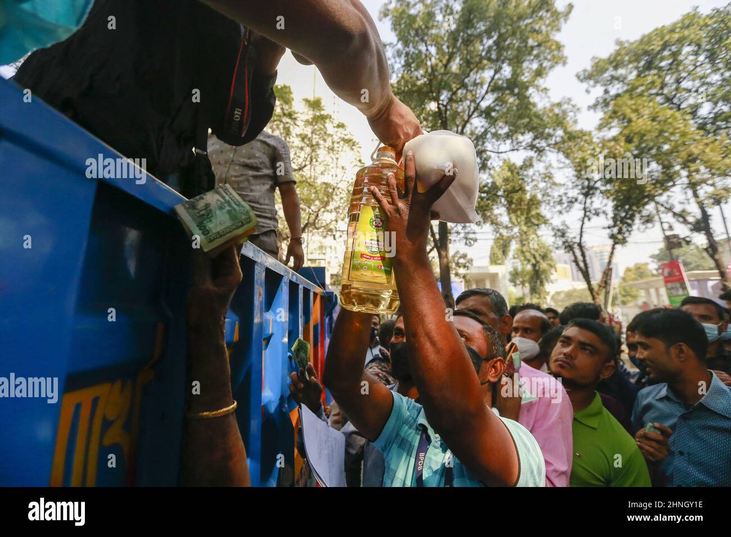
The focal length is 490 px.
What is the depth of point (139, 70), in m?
0.72
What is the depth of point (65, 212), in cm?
51.0
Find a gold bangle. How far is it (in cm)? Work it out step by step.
Pixel: (212, 413)
Endpoints: (186, 417), (238, 405)
Apparent size = √((238 − 186)² + (417 − 405)²) = 53 px
Physical size ≈ 7.7 cm
Depth = focal length × physical size / apparent size = 490 × 7.7 / 53 = 71.2 cm
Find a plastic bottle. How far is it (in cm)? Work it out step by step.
Pixel: (370, 242)
Endpoints: (366, 312), (380, 147)
Apparent size = √((380 − 366)² + (312 − 147)²) = 166 px
Physical size ≈ 31.2 cm
Depth = focal length × physical size / apparent size = 490 × 31.2 / 166 = 92.1 cm
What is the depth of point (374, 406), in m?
1.21
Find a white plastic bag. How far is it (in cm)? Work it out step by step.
Pixel: (439, 164)
Endpoints: (431, 132), (468, 222)
Apparent size = √((468 − 431)² + (222 − 132)²) = 97 px
Physical size ≈ 17.6 cm
Depth = focal length × physical size / apparent size = 490 × 17.6 / 97 = 88.9 cm
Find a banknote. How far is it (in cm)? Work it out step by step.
Pixel: (217, 218)
Endpoints: (177, 215), (256, 221)
Apparent size = √((256 − 177)² + (221 − 215)²) = 79 px
Physical size ≈ 10.8 cm
Depth = focal length × physical size / apparent size = 490 × 10.8 / 79 = 67.0 cm
